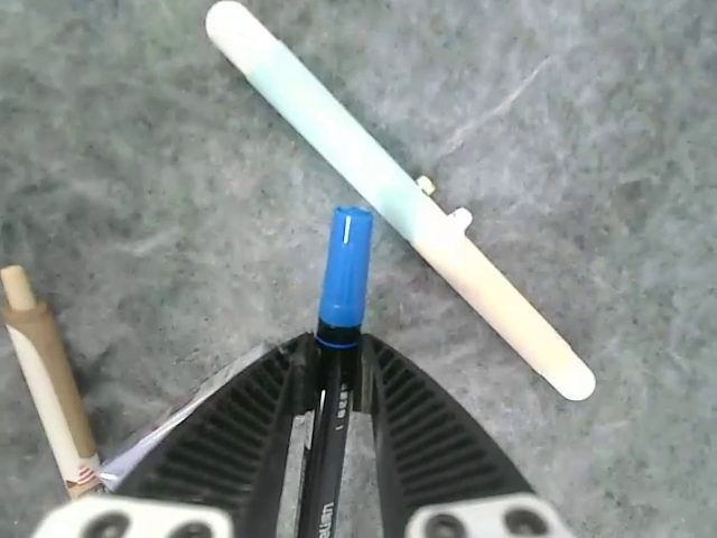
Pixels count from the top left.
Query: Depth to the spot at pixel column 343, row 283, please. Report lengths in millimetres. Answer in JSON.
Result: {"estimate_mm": 121}
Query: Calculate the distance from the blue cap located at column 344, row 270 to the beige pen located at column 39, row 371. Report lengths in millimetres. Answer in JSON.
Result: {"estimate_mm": 99}
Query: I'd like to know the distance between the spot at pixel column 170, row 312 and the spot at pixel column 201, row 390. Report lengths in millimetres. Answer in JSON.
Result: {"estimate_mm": 26}
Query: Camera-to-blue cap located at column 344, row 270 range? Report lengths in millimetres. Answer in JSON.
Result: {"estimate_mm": 120}
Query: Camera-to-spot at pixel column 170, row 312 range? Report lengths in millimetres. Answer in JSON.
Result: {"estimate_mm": 151}
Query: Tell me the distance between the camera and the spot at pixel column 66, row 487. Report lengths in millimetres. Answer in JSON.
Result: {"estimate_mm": 156}
